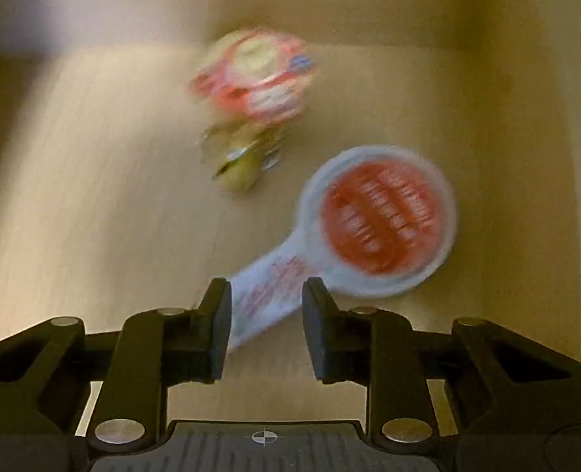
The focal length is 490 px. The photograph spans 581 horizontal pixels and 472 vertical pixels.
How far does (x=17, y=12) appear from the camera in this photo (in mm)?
244

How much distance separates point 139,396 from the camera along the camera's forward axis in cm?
7.0

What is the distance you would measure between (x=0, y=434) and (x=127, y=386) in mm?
23

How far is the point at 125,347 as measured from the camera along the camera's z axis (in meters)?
0.085

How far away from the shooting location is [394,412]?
68 mm

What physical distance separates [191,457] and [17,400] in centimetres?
2.8

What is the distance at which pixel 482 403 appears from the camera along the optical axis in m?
0.071

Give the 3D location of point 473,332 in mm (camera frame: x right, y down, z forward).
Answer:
(35, 19, 89)

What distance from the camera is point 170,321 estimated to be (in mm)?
99

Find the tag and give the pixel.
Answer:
[385,218]

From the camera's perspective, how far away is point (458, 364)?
0.285 ft

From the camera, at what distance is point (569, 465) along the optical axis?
51 millimetres

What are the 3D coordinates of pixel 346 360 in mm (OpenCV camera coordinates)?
(12, 27, 101)

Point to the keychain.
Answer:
[255,81]
